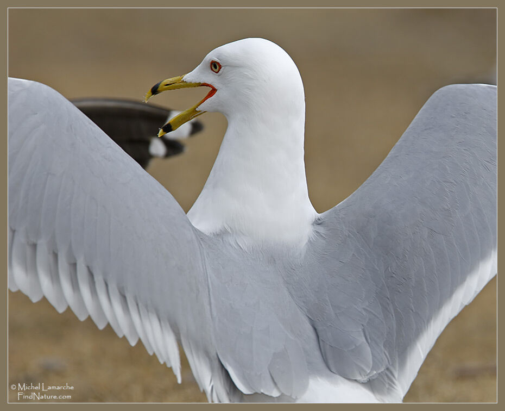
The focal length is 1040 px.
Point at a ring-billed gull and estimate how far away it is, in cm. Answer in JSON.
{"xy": [259, 237], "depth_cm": 65.5}
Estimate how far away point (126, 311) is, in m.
0.617
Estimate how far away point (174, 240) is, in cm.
61.4
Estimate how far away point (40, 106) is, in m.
0.613
